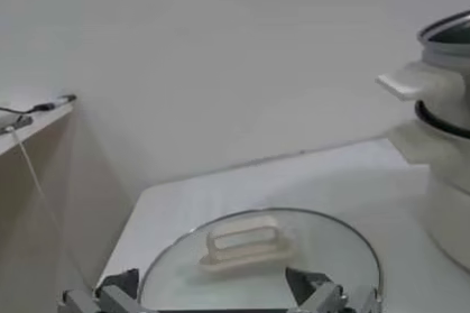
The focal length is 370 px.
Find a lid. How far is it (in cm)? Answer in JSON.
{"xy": [259, 241], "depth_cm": 42.1}
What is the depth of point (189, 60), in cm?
67.8
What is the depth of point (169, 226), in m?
0.607
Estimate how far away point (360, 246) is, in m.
0.432
